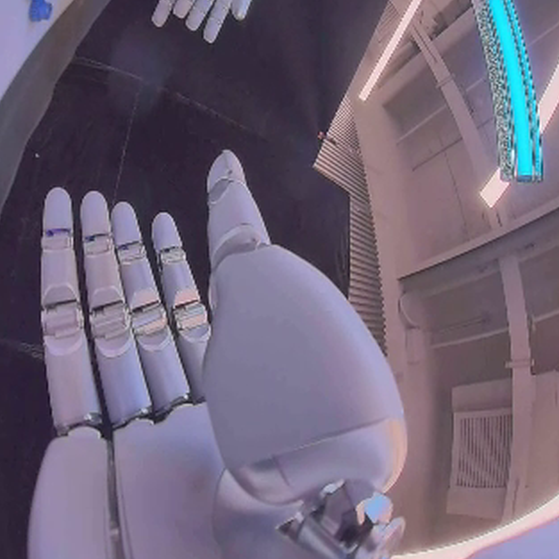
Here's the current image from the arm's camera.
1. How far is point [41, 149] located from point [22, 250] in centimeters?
About 28.6 cm.
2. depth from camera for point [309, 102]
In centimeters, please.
About 101.9 cm.
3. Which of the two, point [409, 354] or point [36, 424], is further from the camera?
Point [409, 354].
